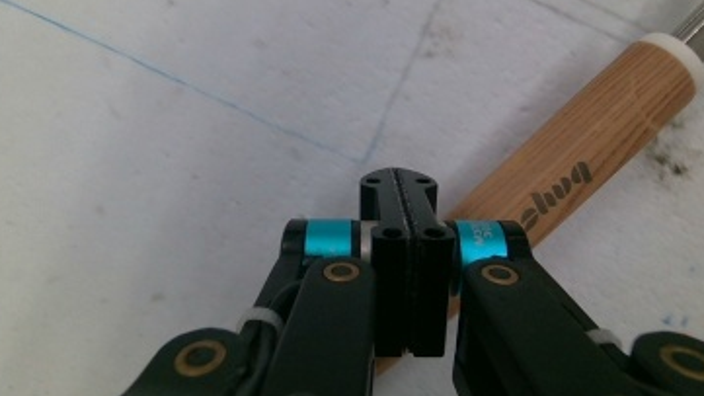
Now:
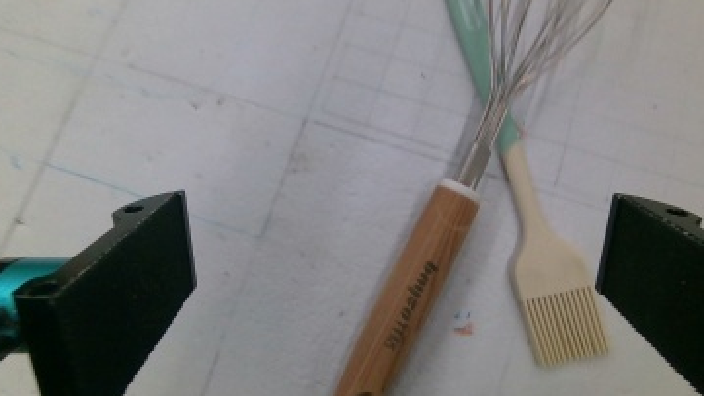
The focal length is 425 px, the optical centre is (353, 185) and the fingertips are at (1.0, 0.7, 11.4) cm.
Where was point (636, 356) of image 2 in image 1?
out of view
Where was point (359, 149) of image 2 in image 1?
[545, 31]
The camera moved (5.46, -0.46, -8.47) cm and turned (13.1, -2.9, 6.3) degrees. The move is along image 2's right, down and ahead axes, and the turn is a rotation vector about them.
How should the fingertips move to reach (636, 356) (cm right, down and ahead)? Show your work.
Same point in image 1: out of view, so can't triangulate
Depth ≈ 18.1 cm
Right of the camera ≈ 12.2 cm
Down from the camera ≈ 7.4 cm
From the fingertips = (right, down, depth) − fingertips = (12.2, 7.4, 18.1) − (1.0, 0.7, 11.4) = (11.2, 6.7, 6.7) cm
Between the fingers? no
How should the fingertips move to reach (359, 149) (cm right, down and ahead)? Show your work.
Same point in image 1: (545, 31)
Lens distortion: small
Corrected for the turn = (545, 31) rotated by (-13.1, 2.9, -6.3) degrees = (547, 112)
Disparity in x = 547 − 359 = 188 px
Pixels from centre = 547 − 353 = 194 px
Depth = (focal length × move right − pixels from centre × move ahead) / disparity = (425 × 5.46 − 194 × (-8.47)) / 188 = (2320.5 − (-1643.18)) / 188 = 3963.68 / 188 = 21.1 cm
Right of the camera = (x − centre x) × depth / focal length = (359 − 353) × 21.1 / 425 = 0.3 cm
Down from the camera = (y − centre y) × depth / focal length = (149 − 185) × 21.1 / 425 = -1.8 cm
From the fingertips = (right, down, depth) − fingertips = (0.3, -1.8, 21.1) − (1.0, 0.7, 11.4) = (-0.7, -2.5, 9.7) cm
Between the fingers? no
